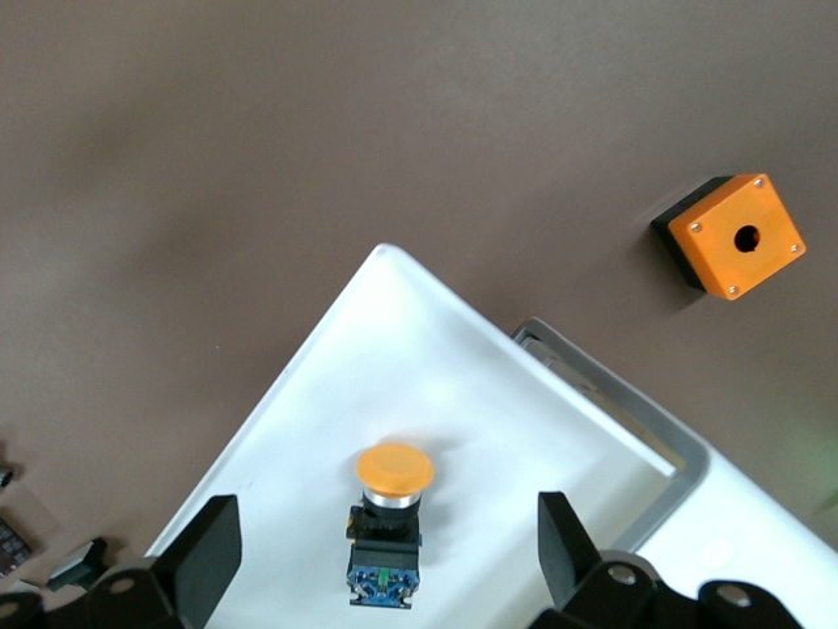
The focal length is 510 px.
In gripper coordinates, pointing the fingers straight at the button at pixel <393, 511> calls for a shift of 0.2cm left and 4.1cm down.
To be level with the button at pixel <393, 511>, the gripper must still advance 7.1cm.
